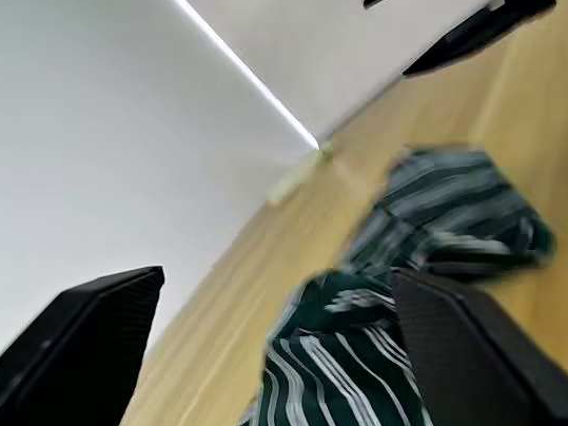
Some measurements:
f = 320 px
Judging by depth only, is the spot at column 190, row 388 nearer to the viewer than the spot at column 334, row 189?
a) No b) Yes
b) Yes
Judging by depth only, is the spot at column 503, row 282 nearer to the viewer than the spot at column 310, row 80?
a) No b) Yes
b) Yes
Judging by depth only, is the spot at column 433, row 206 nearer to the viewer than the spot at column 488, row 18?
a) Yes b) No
b) No
